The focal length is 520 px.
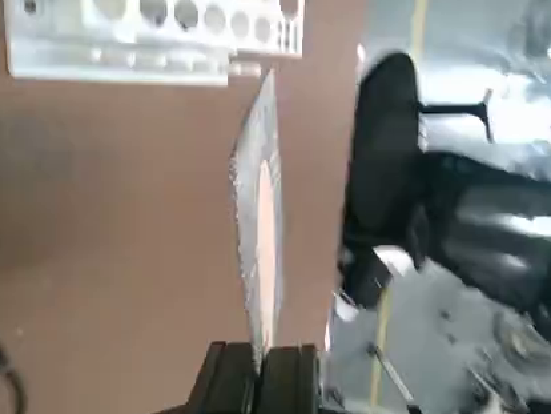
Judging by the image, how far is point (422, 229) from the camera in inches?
53.79

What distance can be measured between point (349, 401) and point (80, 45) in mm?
2923

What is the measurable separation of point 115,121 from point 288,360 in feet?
1.169

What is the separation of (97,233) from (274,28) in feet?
0.766

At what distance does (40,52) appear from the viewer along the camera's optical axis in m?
0.378

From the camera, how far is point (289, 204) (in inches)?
26.73

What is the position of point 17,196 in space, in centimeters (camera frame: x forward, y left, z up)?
(39.2, 19.3, 0.8)

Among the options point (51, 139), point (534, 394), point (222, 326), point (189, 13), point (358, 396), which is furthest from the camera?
point (534, 394)

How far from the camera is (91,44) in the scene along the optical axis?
0.407 meters

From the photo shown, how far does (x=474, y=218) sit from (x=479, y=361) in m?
3.466

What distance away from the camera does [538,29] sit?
470.8cm

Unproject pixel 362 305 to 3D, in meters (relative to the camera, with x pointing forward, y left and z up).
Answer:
(2.340, -0.399, -0.450)

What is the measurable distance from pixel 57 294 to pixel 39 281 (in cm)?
2.2

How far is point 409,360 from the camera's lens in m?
3.655

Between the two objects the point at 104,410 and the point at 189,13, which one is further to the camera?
the point at 104,410

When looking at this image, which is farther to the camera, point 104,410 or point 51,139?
point 104,410

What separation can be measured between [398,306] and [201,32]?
315.0 cm

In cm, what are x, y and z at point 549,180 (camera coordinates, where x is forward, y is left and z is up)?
(167.5, -91.3, 8.9)

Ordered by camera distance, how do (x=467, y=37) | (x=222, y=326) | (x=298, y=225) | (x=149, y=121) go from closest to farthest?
(x=149, y=121), (x=222, y=326), (x=298, y=225), (x=467, y=37)

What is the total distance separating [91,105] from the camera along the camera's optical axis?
424 millimetres

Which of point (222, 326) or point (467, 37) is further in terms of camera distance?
point (467, 37)

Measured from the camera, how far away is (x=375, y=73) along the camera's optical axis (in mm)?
1582

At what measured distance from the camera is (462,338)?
4484mm
